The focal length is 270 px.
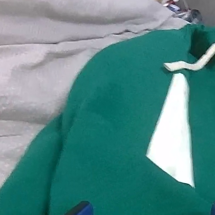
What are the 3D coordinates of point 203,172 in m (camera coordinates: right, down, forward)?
(0.109, 0.073, 0.283)

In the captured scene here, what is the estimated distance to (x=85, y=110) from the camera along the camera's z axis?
23.9 centimetres

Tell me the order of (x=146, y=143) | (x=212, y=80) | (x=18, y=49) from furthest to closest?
(x=212, y=80)
(x=18, y=49)
(x=146, y=143)

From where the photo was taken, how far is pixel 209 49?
1.718 ft

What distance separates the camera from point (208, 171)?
289mm

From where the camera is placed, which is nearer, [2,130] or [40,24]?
[2,130]

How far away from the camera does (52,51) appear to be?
393mm

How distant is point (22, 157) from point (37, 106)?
8.7 cm

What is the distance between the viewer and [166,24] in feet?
2.205

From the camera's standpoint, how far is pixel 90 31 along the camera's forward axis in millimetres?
528

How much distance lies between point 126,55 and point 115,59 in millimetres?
22

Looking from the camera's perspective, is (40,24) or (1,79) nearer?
(1,79)

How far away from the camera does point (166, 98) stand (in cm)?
30.4

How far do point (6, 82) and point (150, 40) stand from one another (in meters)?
0.231

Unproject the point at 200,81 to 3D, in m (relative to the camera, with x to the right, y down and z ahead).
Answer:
(0.184, -0.056, 0.510)

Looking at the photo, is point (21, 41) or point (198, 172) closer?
point (198, 172)

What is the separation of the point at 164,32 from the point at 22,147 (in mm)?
333

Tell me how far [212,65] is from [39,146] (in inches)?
18.43

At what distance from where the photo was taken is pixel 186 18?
122.1cm

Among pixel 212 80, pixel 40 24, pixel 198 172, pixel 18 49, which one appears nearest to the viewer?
pixel 198 172

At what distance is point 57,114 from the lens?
0.983 ft

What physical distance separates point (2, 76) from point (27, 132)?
3.50 inches

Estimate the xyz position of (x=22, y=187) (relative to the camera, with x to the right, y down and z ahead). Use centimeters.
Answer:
(-6.2, 5.5, 17.9)
